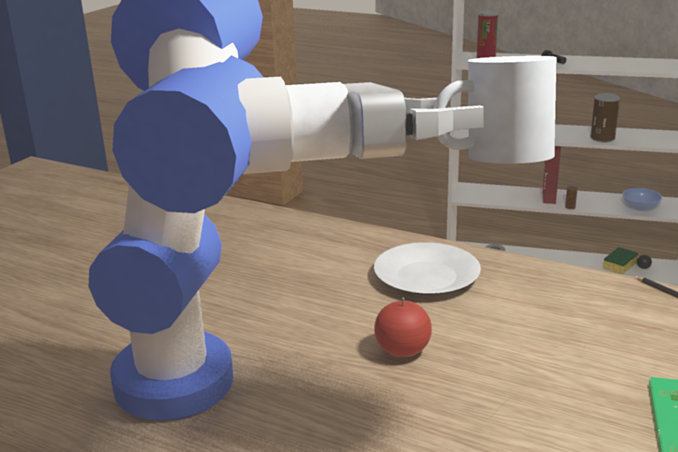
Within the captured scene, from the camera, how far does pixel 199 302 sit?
91.0 centimetres

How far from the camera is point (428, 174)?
10.618 feet

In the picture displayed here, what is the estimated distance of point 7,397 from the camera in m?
0.940

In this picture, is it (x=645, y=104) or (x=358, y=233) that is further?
(x=645, y=104)

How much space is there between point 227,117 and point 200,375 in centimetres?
37.0

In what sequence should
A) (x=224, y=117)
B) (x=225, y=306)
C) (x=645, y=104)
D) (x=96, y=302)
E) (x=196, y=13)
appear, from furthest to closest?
(x=645, y=104) → (x=225, y=306) → (x=96, y=302) → (x=196, y=13) → (x=224, y=117)

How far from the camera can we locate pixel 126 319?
33.68 inches

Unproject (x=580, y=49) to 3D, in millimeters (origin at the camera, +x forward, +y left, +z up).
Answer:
(4378, -1255, 918)

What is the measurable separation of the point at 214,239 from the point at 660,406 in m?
0.499

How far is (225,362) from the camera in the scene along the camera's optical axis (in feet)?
3.045

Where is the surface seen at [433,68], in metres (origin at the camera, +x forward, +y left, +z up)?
(4.590, -0.517, 0.855)

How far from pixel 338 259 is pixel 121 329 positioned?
323 millimetres

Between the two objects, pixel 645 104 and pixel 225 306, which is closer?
pixel 225 306

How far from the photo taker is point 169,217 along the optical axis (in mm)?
815

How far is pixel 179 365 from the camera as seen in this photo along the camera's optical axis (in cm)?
89.8

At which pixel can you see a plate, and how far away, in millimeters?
(427,268), 1174 millimeters

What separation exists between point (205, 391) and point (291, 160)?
31.6 centimetres

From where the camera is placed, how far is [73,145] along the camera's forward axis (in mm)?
2481
